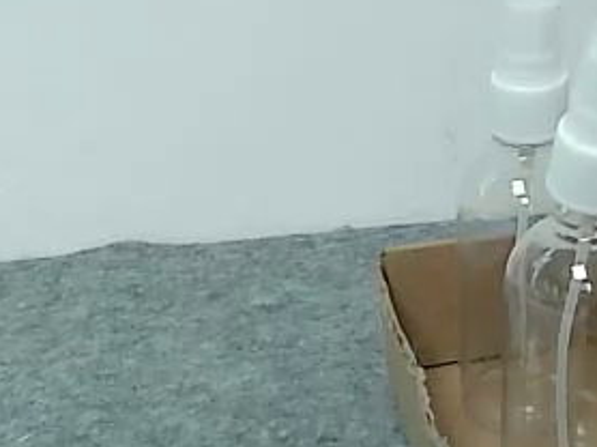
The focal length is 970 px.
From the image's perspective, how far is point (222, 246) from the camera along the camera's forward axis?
0.54m

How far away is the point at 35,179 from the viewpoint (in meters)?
0.54

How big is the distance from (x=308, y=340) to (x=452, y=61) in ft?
0.56

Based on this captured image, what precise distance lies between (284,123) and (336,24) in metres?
0.06

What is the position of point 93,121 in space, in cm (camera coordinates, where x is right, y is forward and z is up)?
(-10.8, 52.8, 5.3)

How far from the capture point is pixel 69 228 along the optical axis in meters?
0.55

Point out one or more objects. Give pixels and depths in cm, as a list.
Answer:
- bare white wall [82,11]: 50.3 cm

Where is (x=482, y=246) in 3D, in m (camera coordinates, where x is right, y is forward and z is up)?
(0.073, 0.383, -0.009)

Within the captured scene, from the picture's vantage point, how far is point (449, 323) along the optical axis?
43.5 centimetres

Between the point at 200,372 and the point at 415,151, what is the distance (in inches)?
7.15

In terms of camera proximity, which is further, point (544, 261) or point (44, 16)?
point (44, 16)

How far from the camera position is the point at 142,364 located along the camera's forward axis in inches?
18.05

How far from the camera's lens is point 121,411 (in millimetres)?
431

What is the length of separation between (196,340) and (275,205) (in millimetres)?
111

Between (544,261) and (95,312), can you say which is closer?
(544,261)

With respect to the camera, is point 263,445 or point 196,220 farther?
point 196,220

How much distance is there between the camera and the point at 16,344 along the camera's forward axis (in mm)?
480

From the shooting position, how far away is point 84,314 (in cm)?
49.7
